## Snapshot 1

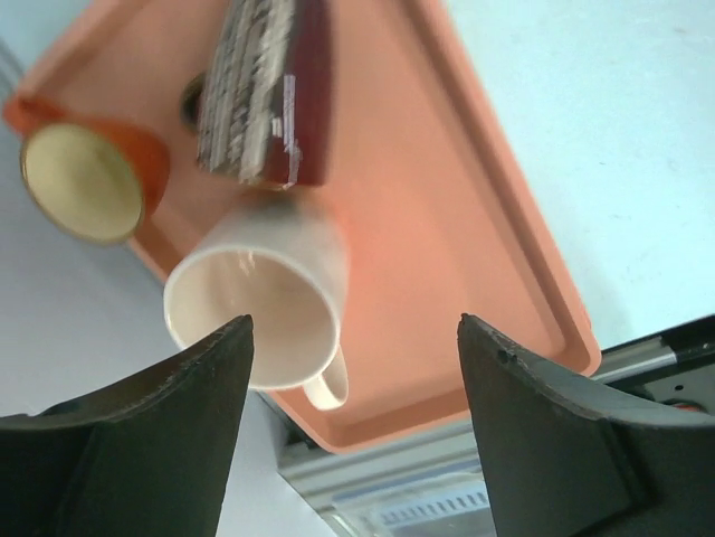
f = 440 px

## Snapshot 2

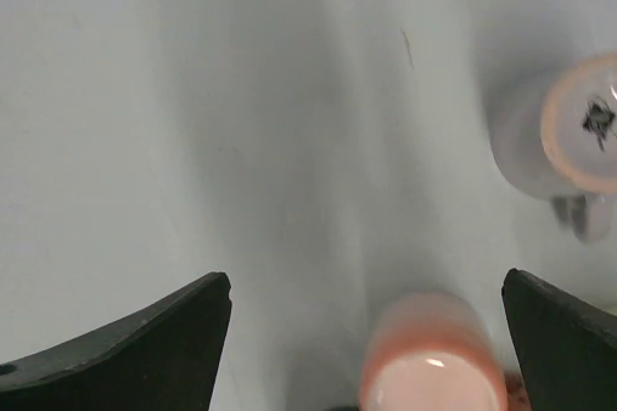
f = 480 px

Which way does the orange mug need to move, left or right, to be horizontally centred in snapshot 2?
Left
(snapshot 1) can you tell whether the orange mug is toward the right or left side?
Left
